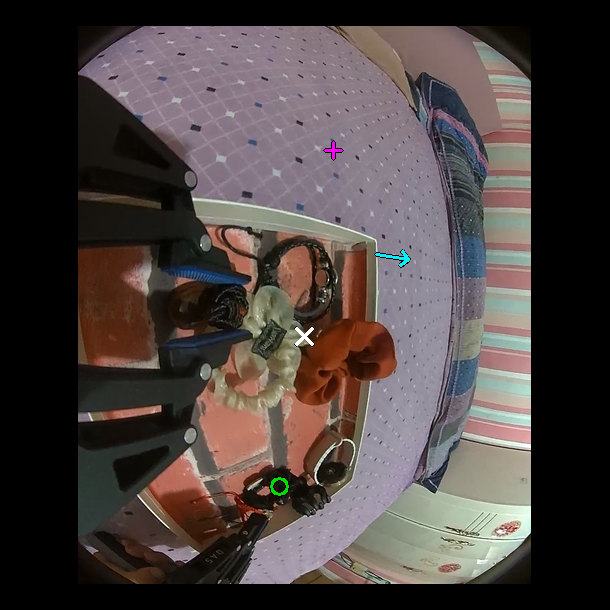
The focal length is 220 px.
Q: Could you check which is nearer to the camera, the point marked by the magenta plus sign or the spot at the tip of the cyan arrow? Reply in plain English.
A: The point marked by the magenta plus sign is closer to the camera.
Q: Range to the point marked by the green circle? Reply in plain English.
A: About 16.5 cm.
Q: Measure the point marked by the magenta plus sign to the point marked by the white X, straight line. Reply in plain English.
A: They're about 20.8 cm apart.
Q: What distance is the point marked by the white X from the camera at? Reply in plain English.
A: Close to 15.9 cm.
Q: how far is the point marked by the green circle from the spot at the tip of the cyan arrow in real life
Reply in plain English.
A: Around 37.8 cm, point to point.
